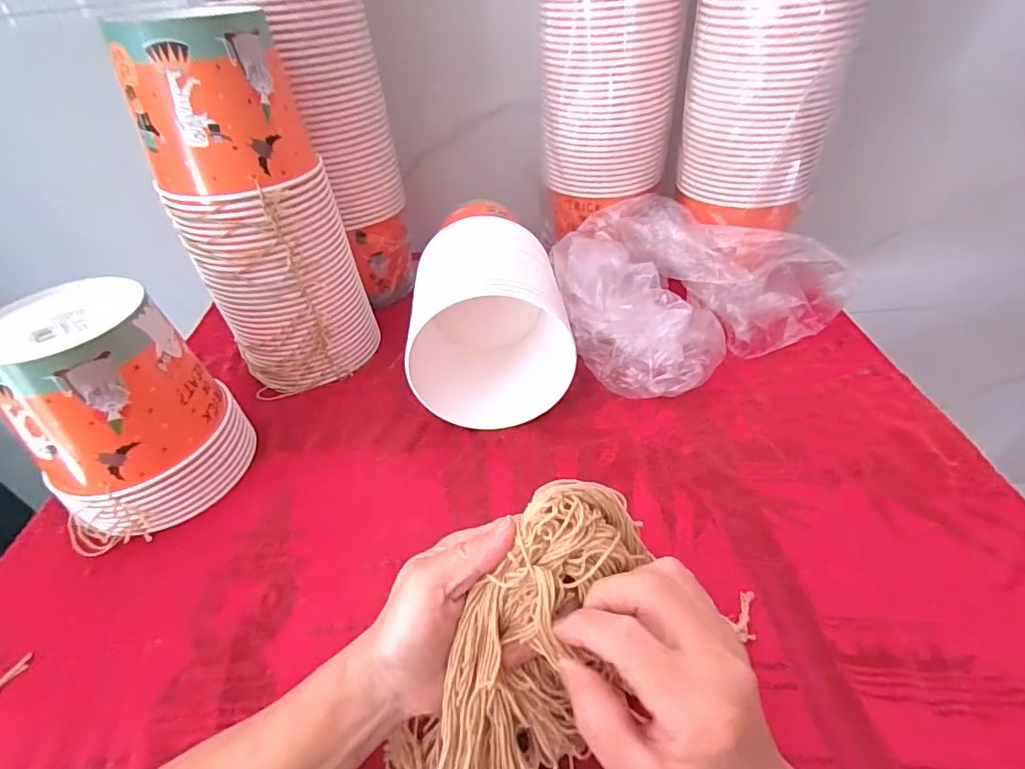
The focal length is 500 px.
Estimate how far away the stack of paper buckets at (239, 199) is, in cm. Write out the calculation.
Endpoints: (177, 12), (324, 385)
Real span ~ 44.6 cm
Apparent span = sqrt((324 - 177)**2 + (385 - 12)**2) = 401 px
Distance = focal length * real span / apparent span = 500 * 44.6 / 401 = 55.6 cm
